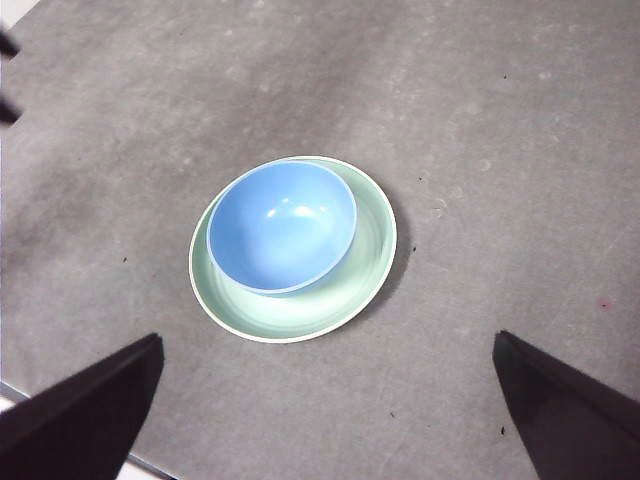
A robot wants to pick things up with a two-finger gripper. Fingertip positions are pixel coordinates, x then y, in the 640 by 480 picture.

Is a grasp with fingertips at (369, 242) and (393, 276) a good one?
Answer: No

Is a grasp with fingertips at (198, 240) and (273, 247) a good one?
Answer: Yes

